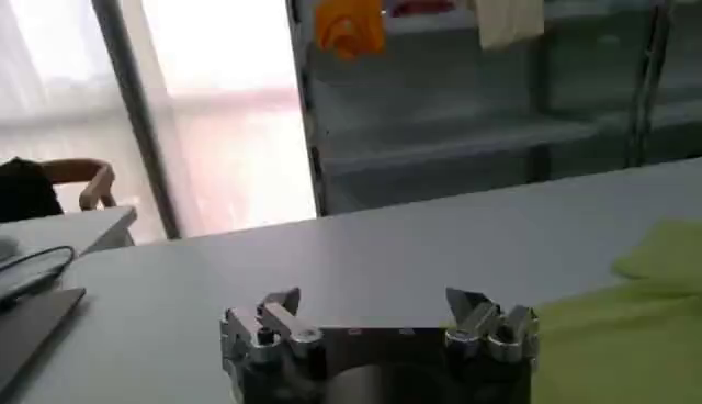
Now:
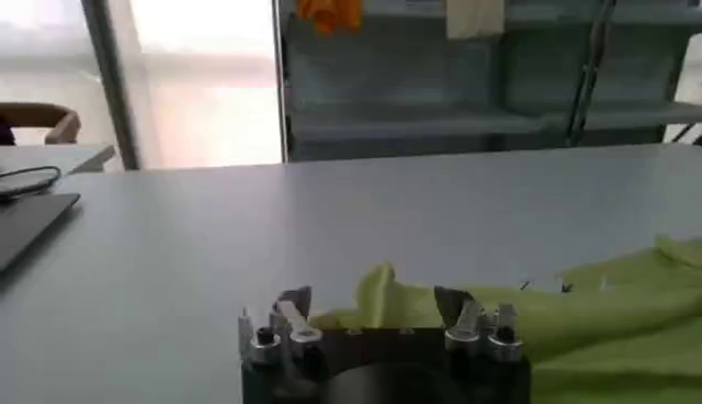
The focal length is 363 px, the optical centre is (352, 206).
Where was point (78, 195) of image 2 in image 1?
[83, 291]
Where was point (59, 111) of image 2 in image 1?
[94, 164]
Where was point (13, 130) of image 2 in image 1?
[54, 187]
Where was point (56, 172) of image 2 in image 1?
[70, 253]
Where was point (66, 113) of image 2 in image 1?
[100, 166]
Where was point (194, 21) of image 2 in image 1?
[216, 61]
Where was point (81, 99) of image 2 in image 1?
[115, 149]
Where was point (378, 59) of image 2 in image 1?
[406, 77]
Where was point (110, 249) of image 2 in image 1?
[108, 375]
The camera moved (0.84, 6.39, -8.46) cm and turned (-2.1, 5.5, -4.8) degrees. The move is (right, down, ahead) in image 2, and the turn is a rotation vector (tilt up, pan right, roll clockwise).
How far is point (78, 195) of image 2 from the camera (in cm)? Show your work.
In image 1: (83, 291)
Lens distortion: small
Corrected for the turn = (83, 291) rotated by (2.1, -5.5, 4.8) degrees = (21, 258)
Disparity in y = 258 - 195 = 63 px
Pixels from centre = 258 - 206 = 52 px
Depth = (focal length · move down - pixels from centre · move ahead) / disparity = (363 · 6.39 - 52 · (-8.46)) / 63 = (2319.57 - (-439.92)) / 63 = 2759.49 / 63 = 43.8 cm
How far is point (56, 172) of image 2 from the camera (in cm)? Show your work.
In image 1: (70, 253)
Lens distortion: small
Corrected for the turn = (70, 253) rotated by (2.1, -5.5, 4.8) degrees = (8, 216)
Disparity in x = 8 - 56 = -48 px
Pixels from centre = 8 - 352 = -344 px
Depth = (focal length · move right - pixels from centre · move ahead) / disparity = (363 · 0.84 - (-344) · (-8.46)) / (-48) = (304.92 - 2910.24) / (-48) = -2605.32 / (-48) = 54.3 cm
